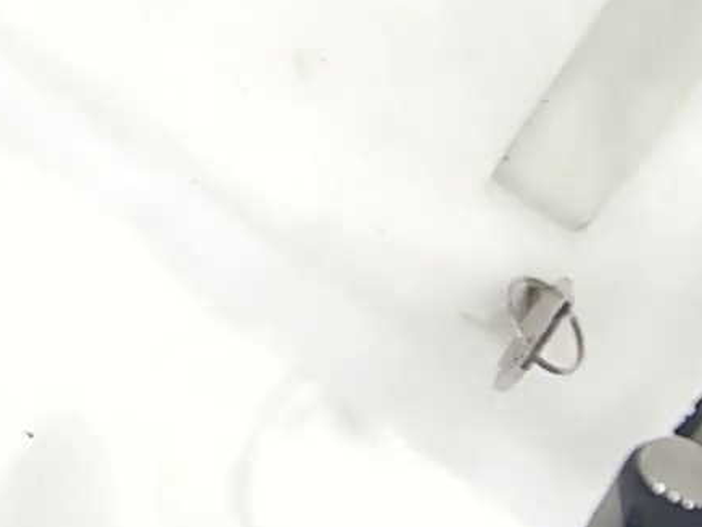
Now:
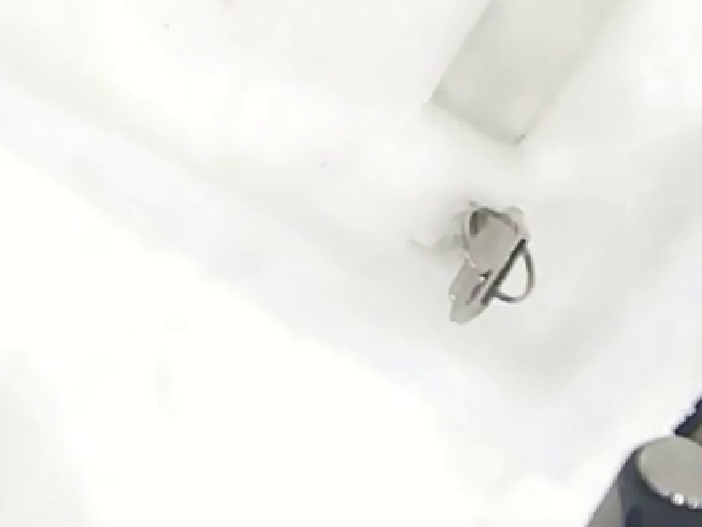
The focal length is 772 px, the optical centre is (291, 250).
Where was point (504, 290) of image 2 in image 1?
[548, 359]
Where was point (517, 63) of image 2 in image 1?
[576, 143]
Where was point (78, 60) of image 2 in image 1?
[163, 120]
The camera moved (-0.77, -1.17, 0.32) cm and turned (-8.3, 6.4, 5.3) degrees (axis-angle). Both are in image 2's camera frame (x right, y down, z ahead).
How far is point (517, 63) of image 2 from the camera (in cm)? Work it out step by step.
In image 1: (576, 143)
Lens distortion: small
Without the rotation = (576, 143) rotated by (8.3, -6.4, -5.3) degrees = (473, 9)
Disparity in y = 9 - 63 = -54 px
Pixels from centre = 9 - 250 = -241 px
Depth = (focal length * move down - pixels from centre * move ahead) / disparity = (772 * (-1.17) - (-241) * 0.32) / (-54) = (-903.24 - (-77.12)) / (-54) = -826.12 / (-54) = 15.3 cm
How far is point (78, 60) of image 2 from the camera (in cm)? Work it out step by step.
In image 1: (163, 120)
Lens distortion: small
Without the rotation = (163, 120) rotated by (8.3, -6.4, -5.3) degrees = (48, 14)
Disparity in y = 14 - 60 = -46 px
Pixels from centre = 14 - 250 = -236 px
Depth = (focal length * move down - pixels from centre * move ahead) / disparity = (772 * (-1.17) - (-236) * 0.32) / (-46) = (-903.24 - (-75.52)) / (-46) = -827.72 / (-46) = 18.0 cm
